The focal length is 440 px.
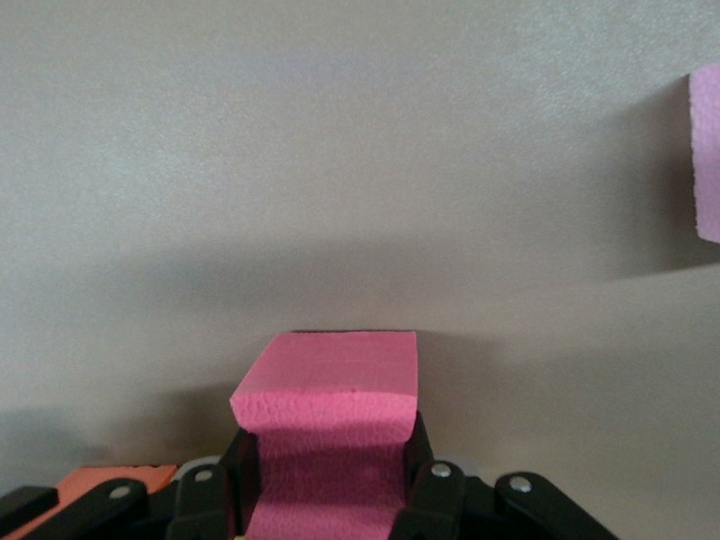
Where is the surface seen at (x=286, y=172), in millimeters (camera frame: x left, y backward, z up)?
(32, -180, 41)

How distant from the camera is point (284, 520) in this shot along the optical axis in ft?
0.471

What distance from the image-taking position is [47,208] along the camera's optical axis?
202 millimetres

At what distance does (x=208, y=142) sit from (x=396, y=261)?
94mm

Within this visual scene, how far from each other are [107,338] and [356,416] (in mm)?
149

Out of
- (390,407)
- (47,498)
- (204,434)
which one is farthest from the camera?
(204,434)

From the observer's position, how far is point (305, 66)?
0.555 ft

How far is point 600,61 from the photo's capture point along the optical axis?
15.4 cm

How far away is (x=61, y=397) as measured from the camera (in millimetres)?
227

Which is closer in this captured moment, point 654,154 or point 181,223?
point 654,154

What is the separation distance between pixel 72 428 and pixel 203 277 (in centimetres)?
12.0

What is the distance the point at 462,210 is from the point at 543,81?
5.5 cm

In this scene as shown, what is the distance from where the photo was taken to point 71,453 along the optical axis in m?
0.234

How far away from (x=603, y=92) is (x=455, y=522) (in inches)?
5.94

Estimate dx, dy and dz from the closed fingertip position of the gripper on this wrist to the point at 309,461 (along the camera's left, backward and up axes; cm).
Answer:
(0.6, 2.5, -0.1)

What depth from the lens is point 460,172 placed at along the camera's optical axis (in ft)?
0.558

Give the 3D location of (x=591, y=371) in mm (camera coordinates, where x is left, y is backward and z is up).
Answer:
(-95, -180, -42)

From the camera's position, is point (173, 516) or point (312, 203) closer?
point (173, 516)

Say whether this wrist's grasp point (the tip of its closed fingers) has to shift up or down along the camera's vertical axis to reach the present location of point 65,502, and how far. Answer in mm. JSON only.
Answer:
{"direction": "down", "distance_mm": 50}

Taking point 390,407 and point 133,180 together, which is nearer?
point 390,407

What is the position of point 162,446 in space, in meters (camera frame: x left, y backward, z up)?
(0.104, -0.224, -0.090)

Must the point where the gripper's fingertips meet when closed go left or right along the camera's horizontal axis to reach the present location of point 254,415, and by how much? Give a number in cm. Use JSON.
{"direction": "left", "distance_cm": 2.2}

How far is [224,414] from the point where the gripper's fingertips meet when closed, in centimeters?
7.6

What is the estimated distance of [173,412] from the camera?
0.218 m

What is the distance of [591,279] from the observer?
0.172m

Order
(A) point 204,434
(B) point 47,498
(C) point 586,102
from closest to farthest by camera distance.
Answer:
(C) point 586,102, (B) point 47,498, (A) point 204,434
